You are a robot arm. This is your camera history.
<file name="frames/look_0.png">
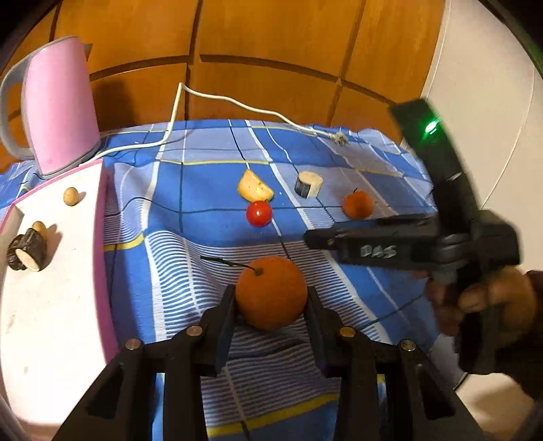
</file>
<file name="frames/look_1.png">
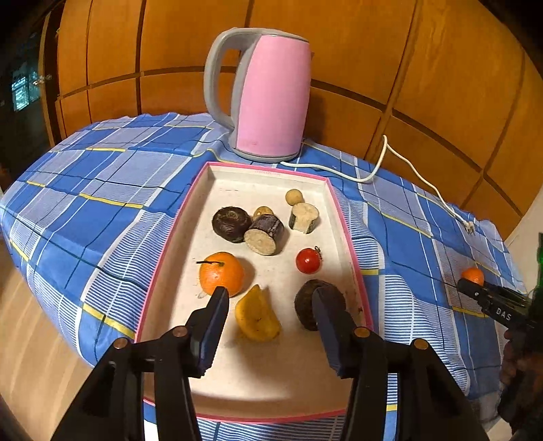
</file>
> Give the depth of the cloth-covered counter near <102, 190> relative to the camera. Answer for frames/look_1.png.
I'd estimate 25.8 centimeters.
